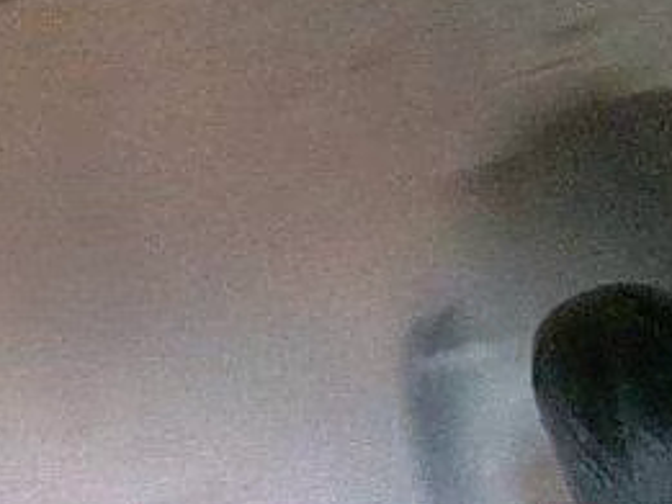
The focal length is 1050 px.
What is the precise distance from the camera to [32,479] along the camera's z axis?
0.60m

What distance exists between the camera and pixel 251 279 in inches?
22.88

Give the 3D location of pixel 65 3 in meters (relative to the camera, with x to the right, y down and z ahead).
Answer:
(-0.153, -0.141, 0.586)

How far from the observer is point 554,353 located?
3.97 inches

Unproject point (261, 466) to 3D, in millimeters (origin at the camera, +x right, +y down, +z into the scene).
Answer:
(-42, 121, 586)

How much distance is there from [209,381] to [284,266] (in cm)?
7.8

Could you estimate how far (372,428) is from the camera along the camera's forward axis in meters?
0.57

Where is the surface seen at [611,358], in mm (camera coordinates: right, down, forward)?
(23, 9, 94)

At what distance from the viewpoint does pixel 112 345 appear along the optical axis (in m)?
0.59

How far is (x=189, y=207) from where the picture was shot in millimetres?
585

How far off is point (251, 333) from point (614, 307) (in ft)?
1.61

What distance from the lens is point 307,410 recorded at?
1.902ft

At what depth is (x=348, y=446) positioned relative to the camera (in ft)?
1.89

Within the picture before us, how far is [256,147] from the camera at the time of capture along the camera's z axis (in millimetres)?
579
